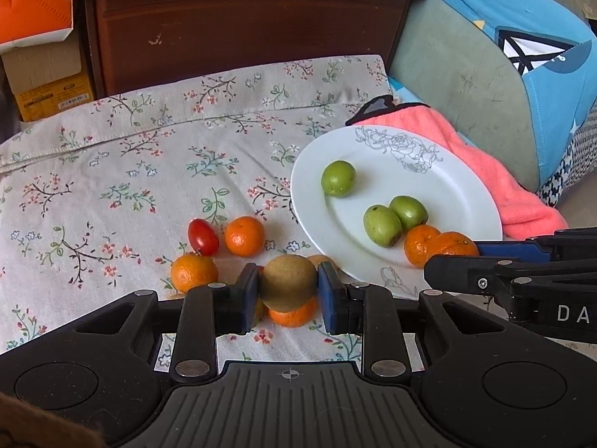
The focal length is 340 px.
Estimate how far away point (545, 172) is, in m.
0.353
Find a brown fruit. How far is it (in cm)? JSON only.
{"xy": [289, 277], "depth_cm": 14.1}
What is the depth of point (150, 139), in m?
0.319
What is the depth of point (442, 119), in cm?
39.5
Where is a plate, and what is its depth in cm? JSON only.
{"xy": [394, 162], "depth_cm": 33.3}
